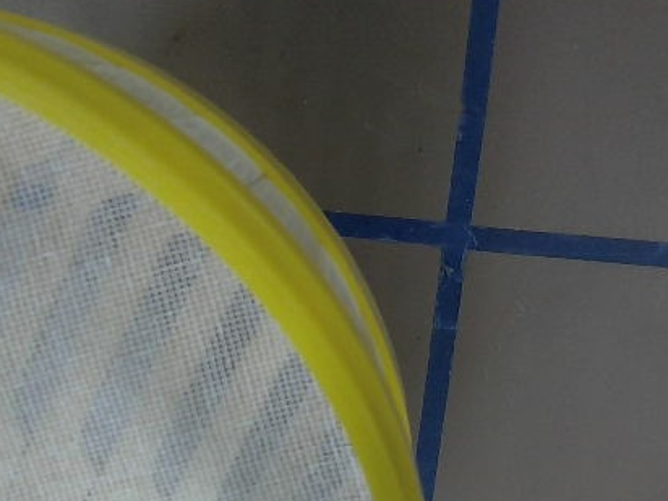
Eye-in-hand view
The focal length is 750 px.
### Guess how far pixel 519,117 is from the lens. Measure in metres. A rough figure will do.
Depth: 0.29 m.

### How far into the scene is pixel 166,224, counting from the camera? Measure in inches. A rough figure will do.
I'd say 6 in.

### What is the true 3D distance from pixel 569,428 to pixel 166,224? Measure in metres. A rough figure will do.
Close to 0.24 m.

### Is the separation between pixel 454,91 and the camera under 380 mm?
Yes

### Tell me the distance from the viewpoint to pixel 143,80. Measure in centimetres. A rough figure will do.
I'd estimate 13 cm.

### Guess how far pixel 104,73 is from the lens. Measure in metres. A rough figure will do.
The depth is 0.12 m.

